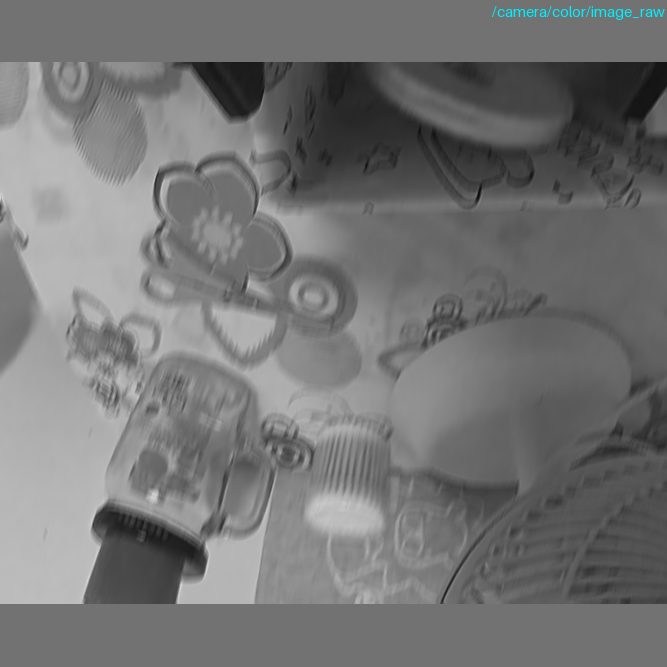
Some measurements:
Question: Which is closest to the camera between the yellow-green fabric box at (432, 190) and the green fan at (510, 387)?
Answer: The yellow-green fabric box

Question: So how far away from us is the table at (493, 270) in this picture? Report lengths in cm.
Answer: About 25.6 cm

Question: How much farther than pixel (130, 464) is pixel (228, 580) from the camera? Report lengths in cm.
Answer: About 9.0 cm

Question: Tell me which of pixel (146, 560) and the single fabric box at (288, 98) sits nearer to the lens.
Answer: The single fabric box at (288, 98)

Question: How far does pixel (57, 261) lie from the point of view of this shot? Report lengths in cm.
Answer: About 30.2 cm

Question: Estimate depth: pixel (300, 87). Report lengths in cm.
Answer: About 13.4 cm

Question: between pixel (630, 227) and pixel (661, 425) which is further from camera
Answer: Pixel (661, 425)

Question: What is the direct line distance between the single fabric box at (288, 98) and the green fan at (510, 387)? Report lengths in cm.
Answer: About 23.1 cm

